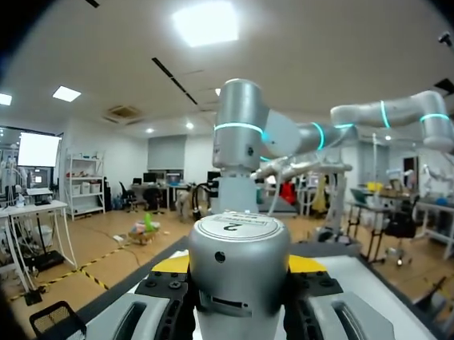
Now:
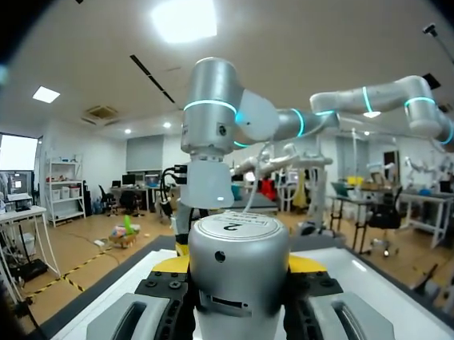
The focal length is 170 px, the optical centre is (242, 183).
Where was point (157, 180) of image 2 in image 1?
[179, 180]
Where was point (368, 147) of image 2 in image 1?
[389, 152]
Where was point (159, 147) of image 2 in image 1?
[181, 146]
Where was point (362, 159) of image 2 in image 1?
[382, 164]
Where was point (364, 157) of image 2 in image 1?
[384, 163]
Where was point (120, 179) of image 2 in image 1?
[141, 176]
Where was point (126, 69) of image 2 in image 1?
[148, 71]
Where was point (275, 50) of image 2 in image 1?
[296, 55]
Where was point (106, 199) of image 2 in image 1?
[127, 195]
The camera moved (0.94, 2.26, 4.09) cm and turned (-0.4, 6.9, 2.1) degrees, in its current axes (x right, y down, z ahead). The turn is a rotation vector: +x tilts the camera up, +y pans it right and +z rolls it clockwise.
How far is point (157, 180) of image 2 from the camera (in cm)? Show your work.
Same point in image 1: (179, 180)
Lens distortion: too large to triangulate
Depth by eye ≈ 494.0 cm
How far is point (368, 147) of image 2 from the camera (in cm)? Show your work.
Same point in image 1: (389, 152)
Lens distortion: too large to triangulate
Depth by eye ≈ 462.8 cm
